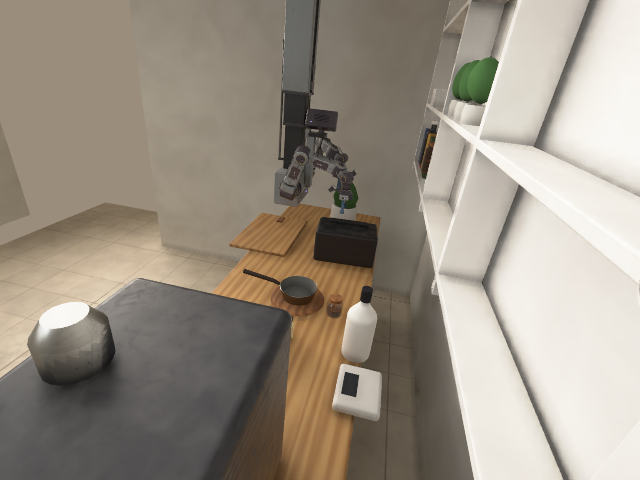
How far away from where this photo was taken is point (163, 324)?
61.0 cm

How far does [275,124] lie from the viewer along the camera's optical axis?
2.777 meters

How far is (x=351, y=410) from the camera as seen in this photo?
101.5cm

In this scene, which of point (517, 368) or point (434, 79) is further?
point (434, 79)

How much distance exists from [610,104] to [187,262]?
3.395 m

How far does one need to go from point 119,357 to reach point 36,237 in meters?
4.017

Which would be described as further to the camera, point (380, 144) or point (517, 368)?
point (380, 144)

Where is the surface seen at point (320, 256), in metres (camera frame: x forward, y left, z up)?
(1.834, -0.003, -0.092)

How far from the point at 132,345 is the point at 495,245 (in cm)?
84.8

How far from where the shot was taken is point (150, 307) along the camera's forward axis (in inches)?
25.50

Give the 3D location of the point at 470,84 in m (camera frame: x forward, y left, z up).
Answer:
(1.015, -0.464, 0.479)

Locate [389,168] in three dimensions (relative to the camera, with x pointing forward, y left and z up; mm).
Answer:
(2733, -577, 594)

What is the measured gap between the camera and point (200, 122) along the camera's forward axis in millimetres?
2909

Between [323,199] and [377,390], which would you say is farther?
[323,199]

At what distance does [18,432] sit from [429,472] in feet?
5.665

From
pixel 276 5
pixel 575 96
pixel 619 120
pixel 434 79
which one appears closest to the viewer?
pixel 619 120

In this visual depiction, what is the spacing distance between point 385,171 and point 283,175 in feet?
3.586

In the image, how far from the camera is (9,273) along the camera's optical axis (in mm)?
2921

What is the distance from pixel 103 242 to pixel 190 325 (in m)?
3.606

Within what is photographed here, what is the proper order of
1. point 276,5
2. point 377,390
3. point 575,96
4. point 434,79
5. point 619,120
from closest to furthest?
point 619,120
point 575,96
point 377,390
point 434,79
point 276,5

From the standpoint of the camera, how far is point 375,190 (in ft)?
9.305

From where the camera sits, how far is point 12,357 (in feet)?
7.055

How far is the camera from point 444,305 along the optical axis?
798 mm
